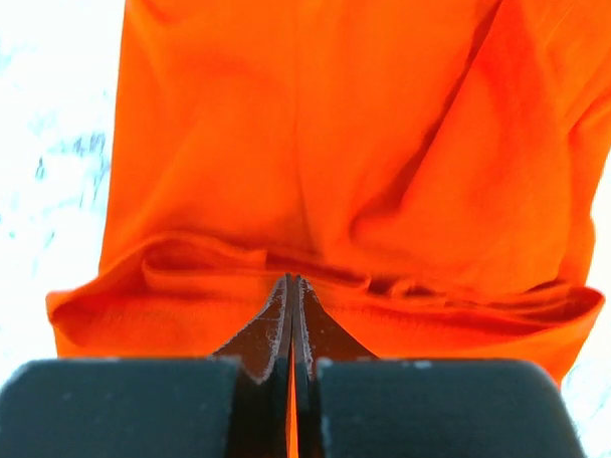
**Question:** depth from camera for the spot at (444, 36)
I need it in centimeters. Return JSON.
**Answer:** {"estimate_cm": 15.6}

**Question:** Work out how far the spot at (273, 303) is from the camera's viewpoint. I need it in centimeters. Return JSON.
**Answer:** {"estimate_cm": 11.5}

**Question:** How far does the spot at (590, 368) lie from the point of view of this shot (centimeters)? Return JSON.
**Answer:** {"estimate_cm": 20.1}

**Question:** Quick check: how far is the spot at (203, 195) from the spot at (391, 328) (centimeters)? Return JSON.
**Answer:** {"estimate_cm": 9.4}

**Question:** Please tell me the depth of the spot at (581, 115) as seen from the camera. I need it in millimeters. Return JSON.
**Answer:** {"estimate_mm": 161}

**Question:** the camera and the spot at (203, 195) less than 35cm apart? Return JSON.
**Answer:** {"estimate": true}

